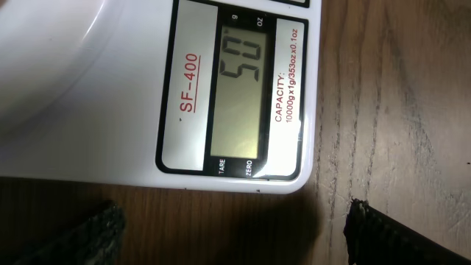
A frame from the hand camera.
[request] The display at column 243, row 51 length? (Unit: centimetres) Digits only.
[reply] 5.2
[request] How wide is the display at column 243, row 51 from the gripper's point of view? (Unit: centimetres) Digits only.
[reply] 1.9
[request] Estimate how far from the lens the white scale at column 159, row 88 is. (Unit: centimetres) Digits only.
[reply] 9.0
